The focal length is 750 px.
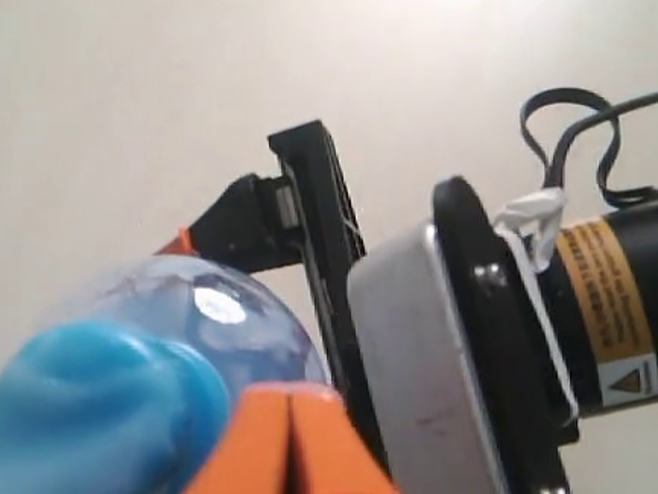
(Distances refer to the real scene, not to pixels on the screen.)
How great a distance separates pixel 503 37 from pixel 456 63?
1.53 inches

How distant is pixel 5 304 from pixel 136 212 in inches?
3.13

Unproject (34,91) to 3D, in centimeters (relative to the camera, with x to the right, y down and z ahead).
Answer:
(-16.3, -8.6, 40.8)

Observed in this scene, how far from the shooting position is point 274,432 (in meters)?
0.10

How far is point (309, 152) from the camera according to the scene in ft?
0.79

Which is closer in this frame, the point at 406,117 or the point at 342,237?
the point at 342,237

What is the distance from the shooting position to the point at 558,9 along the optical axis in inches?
19.38

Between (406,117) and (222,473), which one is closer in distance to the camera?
(222,473)

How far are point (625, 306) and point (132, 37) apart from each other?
0.33 meters

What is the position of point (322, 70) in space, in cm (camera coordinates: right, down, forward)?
(-0.4, -10.5, 44.5)

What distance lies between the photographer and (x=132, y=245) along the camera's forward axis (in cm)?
38.3

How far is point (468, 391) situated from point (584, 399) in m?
0.07

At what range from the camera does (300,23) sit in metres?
0.46

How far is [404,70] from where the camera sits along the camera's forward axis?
0.45 m

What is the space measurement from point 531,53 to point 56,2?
288 millimetres

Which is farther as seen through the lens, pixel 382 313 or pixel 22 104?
pixel 22 104

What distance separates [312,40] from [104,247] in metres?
0.18

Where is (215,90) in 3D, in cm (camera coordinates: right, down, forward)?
(-6.6, -9.0, 42.7)

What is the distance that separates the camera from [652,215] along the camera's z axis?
0.710ft

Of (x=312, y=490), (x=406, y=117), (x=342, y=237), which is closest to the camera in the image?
(x=312, y=490)

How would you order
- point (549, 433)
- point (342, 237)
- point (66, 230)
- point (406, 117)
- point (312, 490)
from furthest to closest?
point (406, 117) → point (66, 230) → point (342, 237) → point (549, 433) → point (312, 490)

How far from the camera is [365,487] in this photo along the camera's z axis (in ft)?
0.29

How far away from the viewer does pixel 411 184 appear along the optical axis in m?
0.42
